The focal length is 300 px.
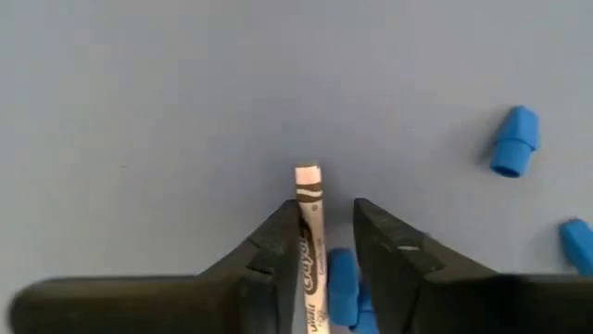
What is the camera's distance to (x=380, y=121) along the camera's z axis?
0.343 ft

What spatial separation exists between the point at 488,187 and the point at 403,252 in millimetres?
64

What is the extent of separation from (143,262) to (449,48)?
13.3cm

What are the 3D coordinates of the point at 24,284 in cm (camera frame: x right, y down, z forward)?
(-10.1, 4.4, 11.1)

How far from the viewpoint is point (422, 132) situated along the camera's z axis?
0.346 ft

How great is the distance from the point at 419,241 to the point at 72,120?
116mm

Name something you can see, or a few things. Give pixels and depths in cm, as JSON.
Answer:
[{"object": "whitish crayon", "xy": [310, 218], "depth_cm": 9.6}]

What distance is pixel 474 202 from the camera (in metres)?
0.110

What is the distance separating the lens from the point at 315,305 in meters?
0.101

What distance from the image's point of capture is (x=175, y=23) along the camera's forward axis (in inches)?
3.87

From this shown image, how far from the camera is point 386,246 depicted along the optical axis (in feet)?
0.242

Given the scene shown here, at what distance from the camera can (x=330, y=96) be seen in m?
0.103

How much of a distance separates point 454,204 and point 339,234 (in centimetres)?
4.4

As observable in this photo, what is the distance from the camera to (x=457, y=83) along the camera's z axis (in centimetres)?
10.3

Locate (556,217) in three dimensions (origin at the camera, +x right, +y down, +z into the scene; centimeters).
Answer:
(9.8, 1.9, 11.1)
